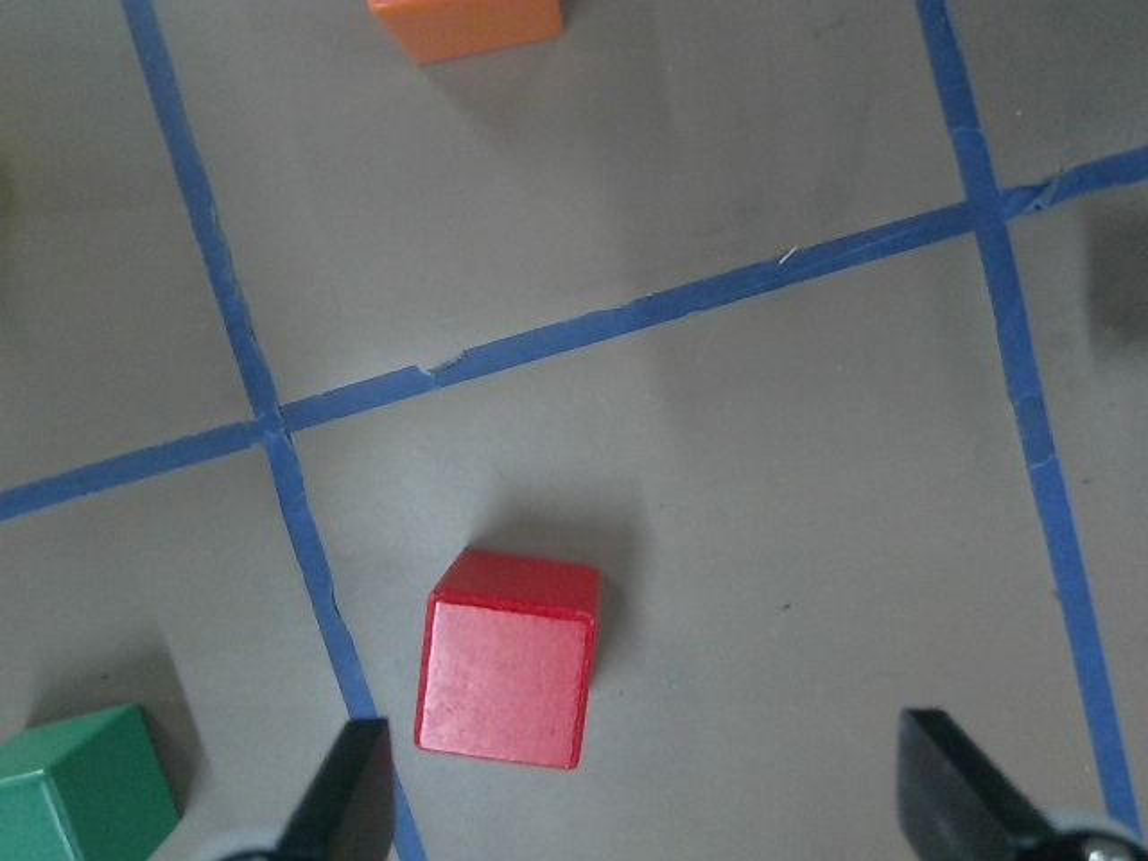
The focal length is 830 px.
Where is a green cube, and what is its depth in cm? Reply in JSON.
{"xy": [85, 797], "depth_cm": 26.4}
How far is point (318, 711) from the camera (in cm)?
29.8
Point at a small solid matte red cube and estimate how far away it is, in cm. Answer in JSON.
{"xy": [512, 619], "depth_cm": 23.9}
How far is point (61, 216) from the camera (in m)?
0.280
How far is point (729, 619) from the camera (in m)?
0.285
